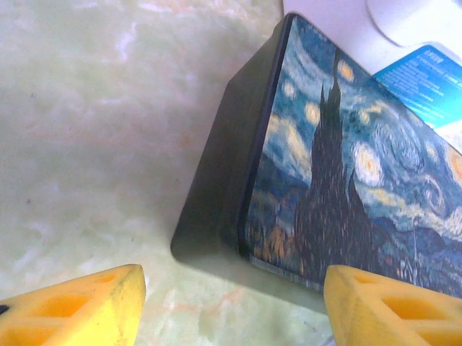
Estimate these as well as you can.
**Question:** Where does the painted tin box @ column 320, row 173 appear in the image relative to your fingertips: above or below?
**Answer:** above

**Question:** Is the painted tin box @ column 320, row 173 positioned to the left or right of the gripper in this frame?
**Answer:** right

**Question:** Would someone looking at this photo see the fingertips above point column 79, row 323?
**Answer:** yes

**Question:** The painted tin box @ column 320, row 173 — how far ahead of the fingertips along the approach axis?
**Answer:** 7.5 cm

